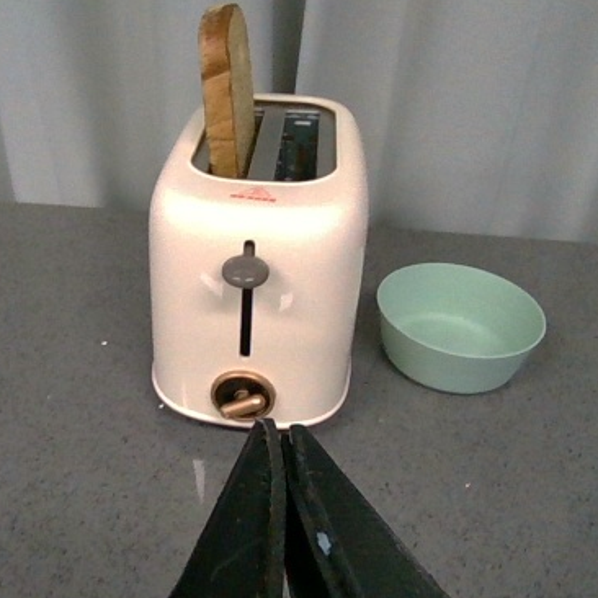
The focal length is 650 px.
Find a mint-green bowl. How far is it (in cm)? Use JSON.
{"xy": [461, 329], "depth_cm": 52.9}
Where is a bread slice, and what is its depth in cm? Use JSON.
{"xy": [226, 89], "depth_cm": 38.4}
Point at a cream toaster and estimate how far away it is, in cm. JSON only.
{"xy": [258, 301], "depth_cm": 35.8}
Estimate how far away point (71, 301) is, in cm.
56.5
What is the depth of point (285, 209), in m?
0.345
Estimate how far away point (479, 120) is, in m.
0.615
